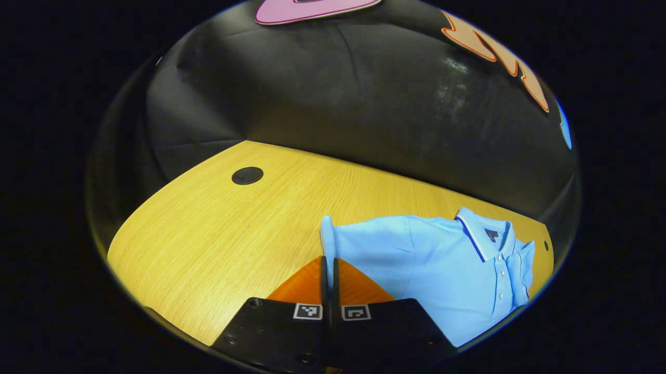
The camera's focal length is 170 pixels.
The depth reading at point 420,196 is 9.5 inches.
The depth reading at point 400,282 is 5.0 inches.
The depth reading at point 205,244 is 5.1 inches.
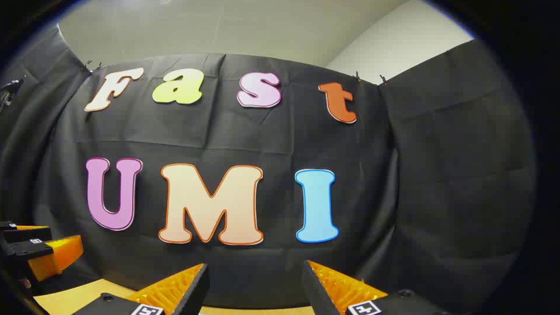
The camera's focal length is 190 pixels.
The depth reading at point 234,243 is 21.0 inches.
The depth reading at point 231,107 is 30.2 inches.
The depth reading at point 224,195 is 23.0 inches.
